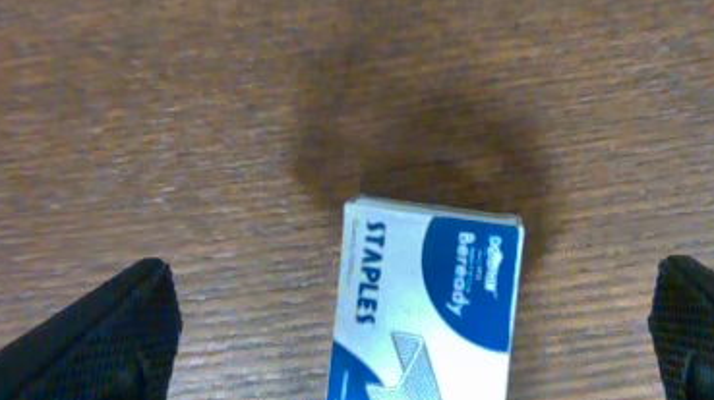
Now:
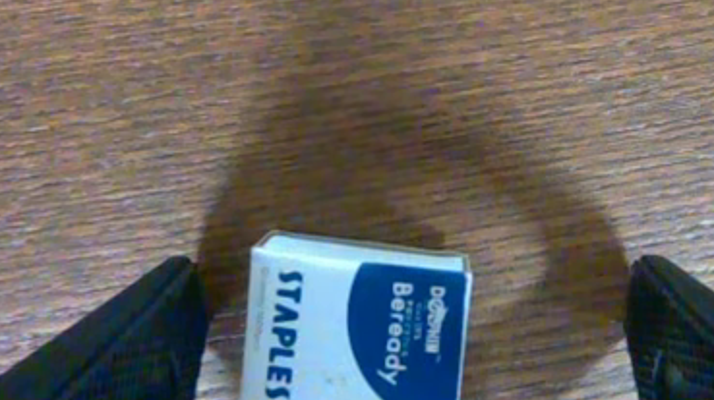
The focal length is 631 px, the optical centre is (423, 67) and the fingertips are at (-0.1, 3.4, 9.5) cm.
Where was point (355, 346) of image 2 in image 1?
[428, 283]
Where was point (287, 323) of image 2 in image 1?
[373, 263]
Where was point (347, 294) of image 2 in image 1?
[421, 241]
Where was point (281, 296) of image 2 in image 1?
[368, 242]
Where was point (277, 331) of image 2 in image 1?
[365, 269]
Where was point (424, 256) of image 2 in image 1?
[485, 214]
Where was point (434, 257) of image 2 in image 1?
[493, 215]
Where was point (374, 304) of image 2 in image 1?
[443, 249]
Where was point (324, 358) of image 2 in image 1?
[402, 292]
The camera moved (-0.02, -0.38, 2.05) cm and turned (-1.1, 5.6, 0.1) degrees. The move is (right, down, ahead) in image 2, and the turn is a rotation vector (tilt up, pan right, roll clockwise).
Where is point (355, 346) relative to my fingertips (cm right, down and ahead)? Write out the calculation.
Match in image 1: (428, 283)
Lens distortion: small
Without the rotation = (428, 283) rotated by (1.1, -5.6, -0.1) degrees = (367, 270)
Disparity in y = 270 - 346 = -76 px
Pixels from centre = 270 - 67 = 203 px
Depth = (focal length · move down - pixels from centre · move ahead) / disparity = (631 · (-0.38) - 203 · 2.05) / (-76) = (-239.78 - 416.15) / (-76) = -655.93 / (-76) = 8.6 cm
Right of the camera = (x - centre x) · depth / focal length = (355 - 423) · 8.6 / 631 = -0.9 cm
Down from the camera = (y - centre y) · depth / focal length = (346 - 67) · 8.6 / 631 = 3.8 cm
From the fingertips = (right, down, depth) - fingertips = (-0.9, 3.8, 8.6) - (-0.1, 3.4, 9.5) = (-0.8, 0.4, -0.9) cm
Would closing now pinch that exact spot? yes
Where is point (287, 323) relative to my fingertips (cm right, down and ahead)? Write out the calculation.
Match in image 1: (373, 263)
Lens distortion: small
Without the rotation = (373, 263) rotated by (1.1, -5.6, -0.1) degrees = (311, 252)
Disparity in y = 252 - 323 = -71 px
Pixels from centre = 252 - 67 = 185 px
Depth = (focal length · move down - pixels from centre · move ahead) / disparity = (631 · (-0.38) - 185 · 2.05) / (-71) = (-239.78 - 379.25) / (-71) = -619.03 / (-71) = 8.7 cm
Right of the camera = (x - centre x) · depth / focal length = (287 - 423) · 8.7 / 631 = -1.9 cm
Down from the camera = (y - centre y) · depth / focal length = (323 - 67) · 8.7 / 631 = 3.5 cm
From the fingertips = (right, down, depth) - fingertips = (-1.9, 3.5, 8.7) - (-0.1, 3.4, 9.5) = (-1.8, 0.1, -0.8) cm
Would closing now pinch that exact spot? yes
